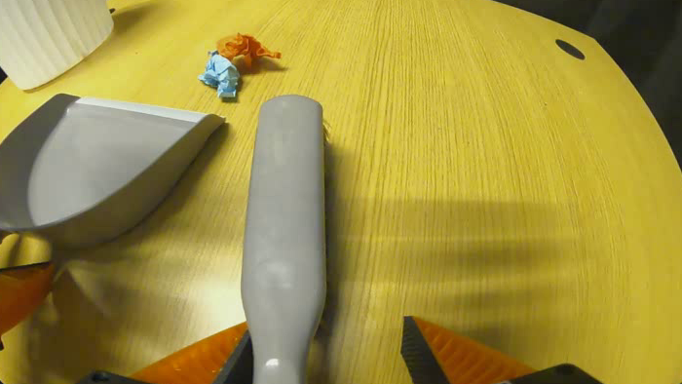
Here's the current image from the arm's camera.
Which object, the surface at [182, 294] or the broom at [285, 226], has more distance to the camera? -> the surface at [182, 294]
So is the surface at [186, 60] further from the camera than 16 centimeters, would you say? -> yep
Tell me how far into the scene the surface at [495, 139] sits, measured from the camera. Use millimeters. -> 231 millimeters
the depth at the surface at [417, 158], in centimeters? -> 21.4 centimeters
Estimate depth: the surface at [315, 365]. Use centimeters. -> 14.3 centimeters
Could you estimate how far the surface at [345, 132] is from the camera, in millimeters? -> 224 millimeters
